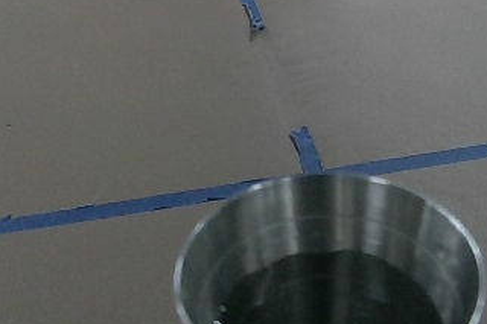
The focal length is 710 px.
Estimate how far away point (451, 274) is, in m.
0.174
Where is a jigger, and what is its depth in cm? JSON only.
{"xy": [329, 291], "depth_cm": 18.9}
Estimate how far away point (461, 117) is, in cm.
36.1
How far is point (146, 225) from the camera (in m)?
0.298
